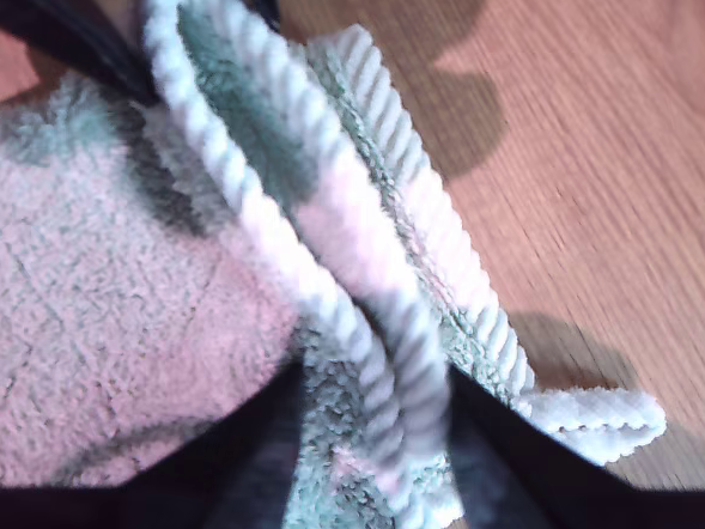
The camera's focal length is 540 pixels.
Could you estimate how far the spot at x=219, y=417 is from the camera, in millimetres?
Estimated at 136 millimetres.
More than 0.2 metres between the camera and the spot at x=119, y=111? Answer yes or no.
no
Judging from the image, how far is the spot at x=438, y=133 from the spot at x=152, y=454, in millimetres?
~118 millimetres
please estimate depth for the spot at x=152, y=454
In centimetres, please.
About 13.0 centimetres.
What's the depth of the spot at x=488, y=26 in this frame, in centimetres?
It's roughly 17.0 centimetres from the lens.
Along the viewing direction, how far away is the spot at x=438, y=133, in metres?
0.165 metres.
